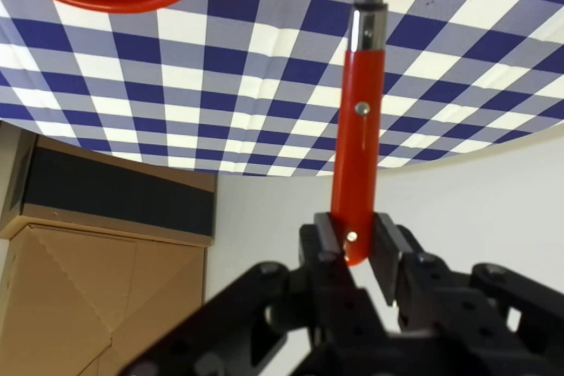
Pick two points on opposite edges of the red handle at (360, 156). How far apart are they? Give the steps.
Real size ≈ 1.6 cm
Edges: (335, 155), (377, 158)
Size in the image = √((377 − 335)² + (158 − 155)²) = 42 px
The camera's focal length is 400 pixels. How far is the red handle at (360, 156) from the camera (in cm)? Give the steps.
Distance from the camera = focal length × real size / size in the image = 400 × 1.6 / 42 = 15.2 cm
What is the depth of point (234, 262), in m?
1.184
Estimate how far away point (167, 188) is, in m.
1.210
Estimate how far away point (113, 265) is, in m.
1.099
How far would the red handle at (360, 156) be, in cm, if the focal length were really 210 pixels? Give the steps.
Distance from the camera = focal length × real size / size in the image = 210 × 1.6 / 42 = 8.0 cm
